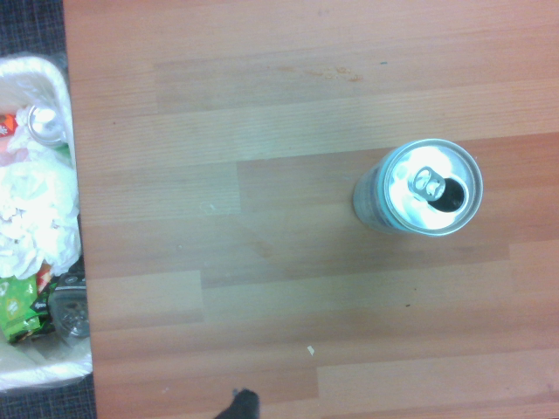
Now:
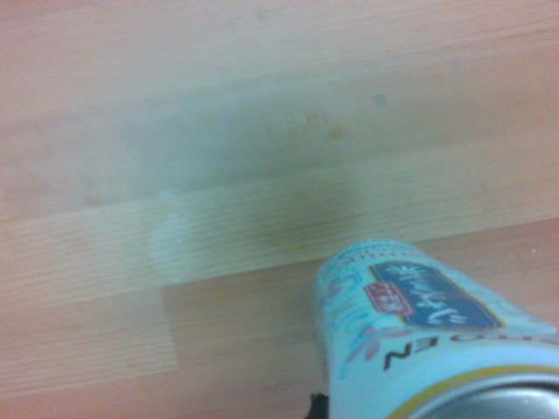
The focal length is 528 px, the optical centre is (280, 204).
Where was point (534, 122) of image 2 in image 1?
[477, 78]
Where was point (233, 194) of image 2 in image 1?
[287, 108]
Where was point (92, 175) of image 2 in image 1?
[207, 90]
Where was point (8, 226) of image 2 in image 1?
[156, 116]
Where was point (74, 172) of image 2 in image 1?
[197, 88]
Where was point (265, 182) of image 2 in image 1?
[307, 103]
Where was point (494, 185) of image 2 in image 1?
[450, 115]
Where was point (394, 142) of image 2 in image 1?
[388, 84]
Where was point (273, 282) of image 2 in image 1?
[307, 166]
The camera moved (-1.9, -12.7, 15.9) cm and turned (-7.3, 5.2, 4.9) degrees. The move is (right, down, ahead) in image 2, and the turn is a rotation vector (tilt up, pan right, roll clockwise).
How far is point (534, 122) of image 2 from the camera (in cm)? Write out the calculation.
Match in image 1: (477, 78)
Lens distortion: small
With the camera's turn undone = (477, 78) rotated by (7.3, -5.2, -4.9) degrees = (417, -6)
Parallax in y = -6 − 122 = -128 px
Pixels from centre = -6 − 204 = -210 px
Depth = (focal length × move down − pixels from centre × move ahead) / parallax = (528 × (-12.7) − (-210) × 15.9) / (-128) = (-6705.6 − (-3339)) / (-128) = -3366.6 / (-128) = 26.3 cm
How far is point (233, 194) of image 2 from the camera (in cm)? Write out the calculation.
Match in image 1: (287, 108)
Lens distortion: small
With the camera's turn undone = (287, 108) rotated by (7.3, -5.2, -4.9) degrees = (227, 38)
Parallax in y = 38 − 194 = -156 px
Pixels from centre = 38 − 204 = -166 px
Depth = (focal length × move down − pixels from centre × move ahead) / parallax = (528 × (-12.7) − (-166) × 15.9) / (-156) = (-6705.6 − (-2639.4)) / (-156) = -4066.2 / (-156) = 26.1 cm
